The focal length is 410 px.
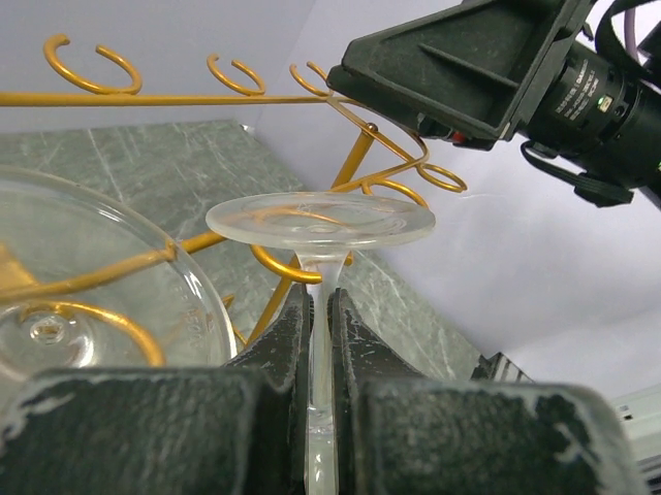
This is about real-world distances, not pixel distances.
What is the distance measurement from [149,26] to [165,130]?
0.189 meters

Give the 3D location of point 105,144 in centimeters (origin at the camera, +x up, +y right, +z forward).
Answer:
(16.3, -34.6, 62.0)

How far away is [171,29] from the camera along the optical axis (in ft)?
1.983

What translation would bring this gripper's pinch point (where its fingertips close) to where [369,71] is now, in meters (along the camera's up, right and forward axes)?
(0.103, 0.017, 0.040)

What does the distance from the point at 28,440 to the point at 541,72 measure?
0.764 ft

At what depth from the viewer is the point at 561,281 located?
68.4 centimetres

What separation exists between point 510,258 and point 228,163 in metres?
0.543

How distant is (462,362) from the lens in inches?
27.84

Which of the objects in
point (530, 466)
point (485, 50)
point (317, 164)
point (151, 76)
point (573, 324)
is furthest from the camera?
point (317, 164)

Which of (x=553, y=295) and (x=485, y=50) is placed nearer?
(x=485, y=50)

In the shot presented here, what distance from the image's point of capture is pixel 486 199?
70.8 centimetres

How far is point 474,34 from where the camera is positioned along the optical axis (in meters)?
0.187

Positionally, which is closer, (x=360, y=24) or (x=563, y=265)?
(x=563, y=265)

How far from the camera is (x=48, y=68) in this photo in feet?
1.707

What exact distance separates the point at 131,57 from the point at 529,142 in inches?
22.85

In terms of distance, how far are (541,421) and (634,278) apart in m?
0.755

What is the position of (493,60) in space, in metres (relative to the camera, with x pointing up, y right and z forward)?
(0.090, 0.077, 0.190)

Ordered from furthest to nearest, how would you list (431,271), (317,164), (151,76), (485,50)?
1. (317,164)
2. (431,271)
3. (151,76)
4. (485,50)

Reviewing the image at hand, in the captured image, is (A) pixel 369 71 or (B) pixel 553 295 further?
(B) pixel 553 295

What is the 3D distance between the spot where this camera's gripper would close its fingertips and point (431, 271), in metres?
0.687

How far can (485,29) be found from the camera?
187mm

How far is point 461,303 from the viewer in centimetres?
79.3

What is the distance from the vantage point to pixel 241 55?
0.739 m

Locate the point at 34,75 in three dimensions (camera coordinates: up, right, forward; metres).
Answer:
(0.225, -0.380, 0.515)

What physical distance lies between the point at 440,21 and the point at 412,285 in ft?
2.119

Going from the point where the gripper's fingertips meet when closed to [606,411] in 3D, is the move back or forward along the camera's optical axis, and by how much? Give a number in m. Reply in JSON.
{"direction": "back", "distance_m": 0.116}

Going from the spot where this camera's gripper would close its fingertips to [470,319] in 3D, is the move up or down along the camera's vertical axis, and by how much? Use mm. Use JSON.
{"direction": "down", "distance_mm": 117}
